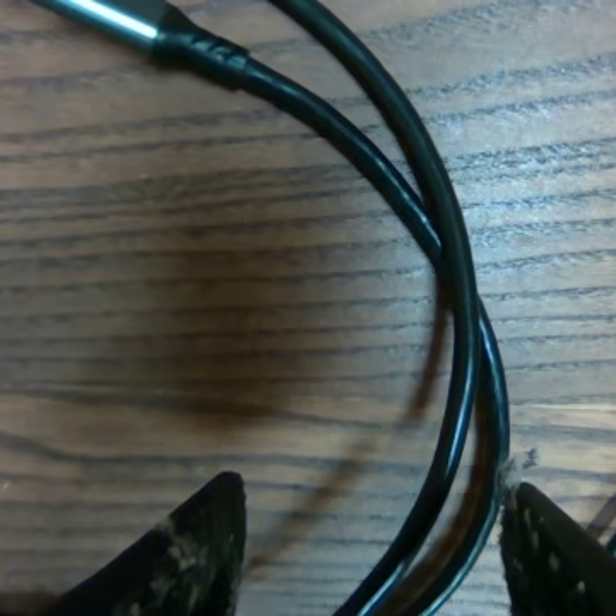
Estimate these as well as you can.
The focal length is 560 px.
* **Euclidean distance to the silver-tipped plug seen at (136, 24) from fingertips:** 9.7 cm.
